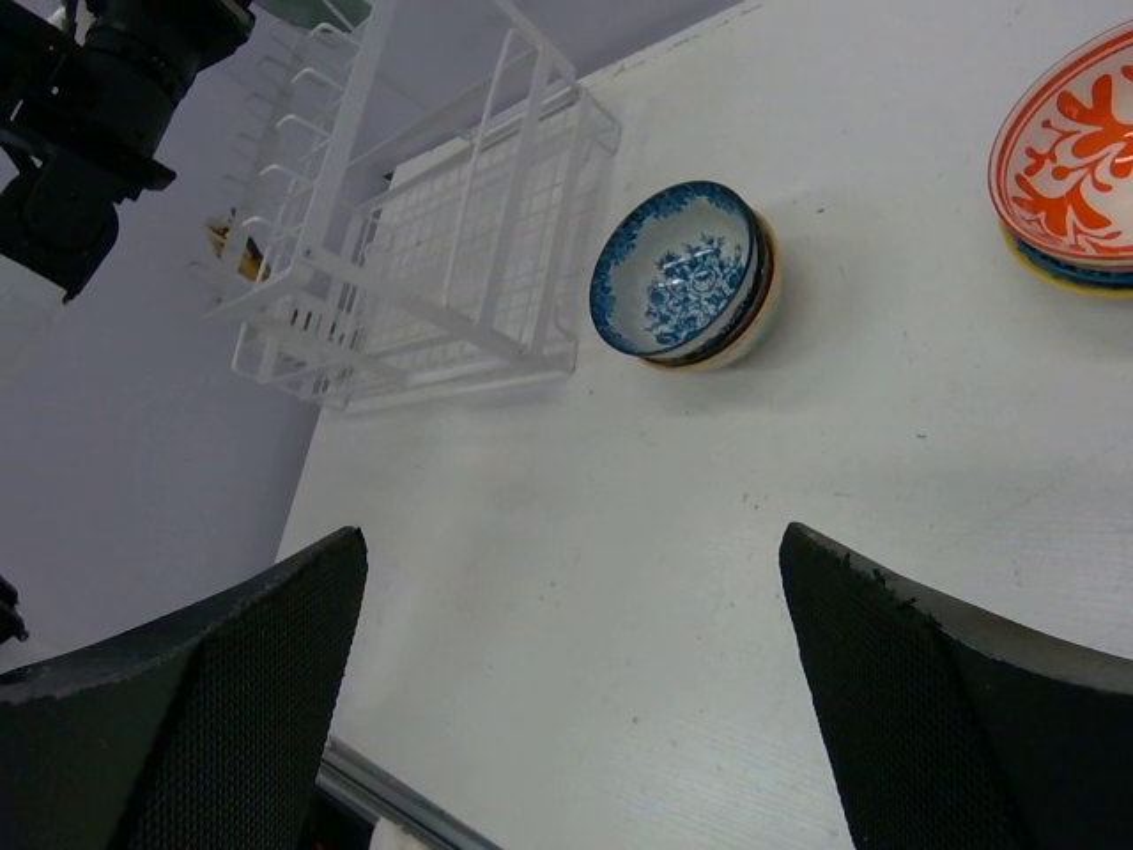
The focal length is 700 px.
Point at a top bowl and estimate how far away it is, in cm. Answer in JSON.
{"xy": [678, 264], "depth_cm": 47.8}
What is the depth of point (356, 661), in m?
0.68
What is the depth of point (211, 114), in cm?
83.7
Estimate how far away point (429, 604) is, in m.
0.63
